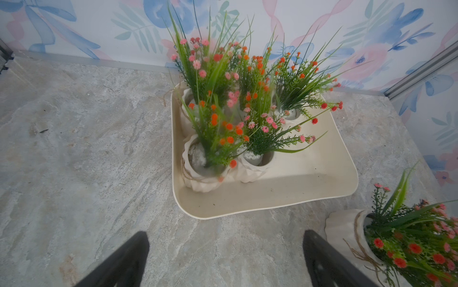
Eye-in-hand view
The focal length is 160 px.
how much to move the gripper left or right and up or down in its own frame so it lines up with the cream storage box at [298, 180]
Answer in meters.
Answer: 0.17 meters right and 0.15 meters down
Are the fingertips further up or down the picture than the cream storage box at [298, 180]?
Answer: down
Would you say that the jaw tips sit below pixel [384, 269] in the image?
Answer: no
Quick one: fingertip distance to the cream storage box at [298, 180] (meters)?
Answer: 0.33 meters
